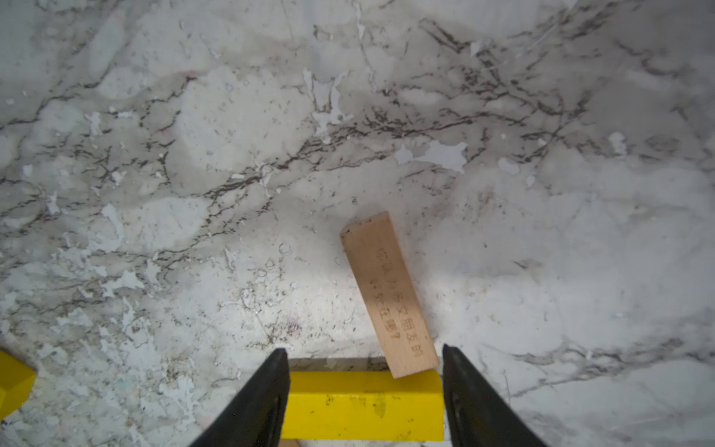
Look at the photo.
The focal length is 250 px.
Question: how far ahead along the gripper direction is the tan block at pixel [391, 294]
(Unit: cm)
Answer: 2.9 centimeters

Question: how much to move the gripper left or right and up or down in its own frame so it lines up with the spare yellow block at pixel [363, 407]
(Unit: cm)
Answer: 0.2 centimeters right, 5.3 centimeters down

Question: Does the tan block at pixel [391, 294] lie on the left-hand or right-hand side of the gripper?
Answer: right

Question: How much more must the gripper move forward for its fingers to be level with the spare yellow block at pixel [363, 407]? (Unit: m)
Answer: 0.015 meters

